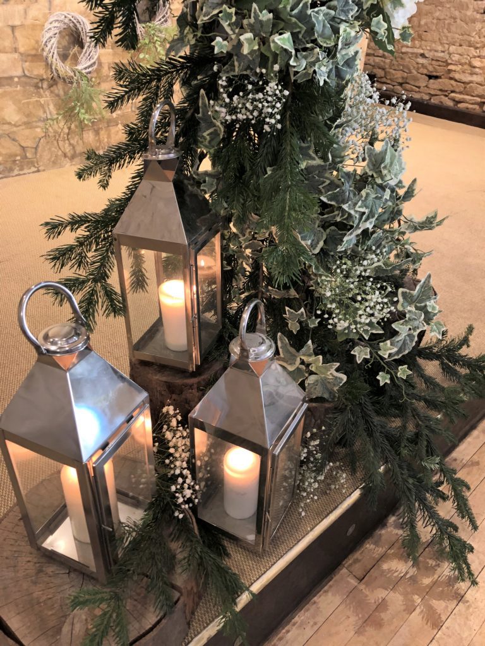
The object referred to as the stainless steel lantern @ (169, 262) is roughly 0.46 m long.
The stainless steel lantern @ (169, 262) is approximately 0.18 m in width.
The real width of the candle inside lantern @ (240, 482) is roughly 0.06 m.
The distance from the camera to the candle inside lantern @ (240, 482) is 1.41 m.
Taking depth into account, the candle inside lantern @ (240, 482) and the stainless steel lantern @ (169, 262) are 0.40 m apart.
